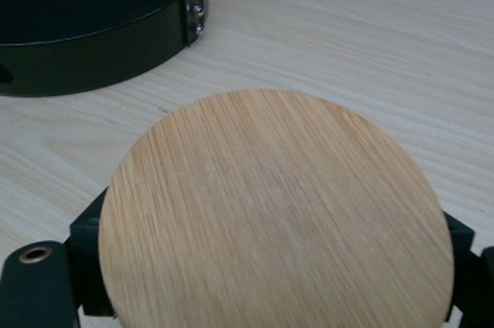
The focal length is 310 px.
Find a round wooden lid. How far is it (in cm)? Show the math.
Location: (275, 212)
Opposite edges: (101, 214), (443, 214)
Span in the image = 443 - 101 = 342 px
Actual span: about 7.7 cm
Distance from the camera = focal length * actual span / span in the image = 310 * 7.7 / 342 = 7.0 cm
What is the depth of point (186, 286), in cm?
6.1
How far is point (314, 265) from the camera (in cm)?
6.3
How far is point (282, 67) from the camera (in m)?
0.24
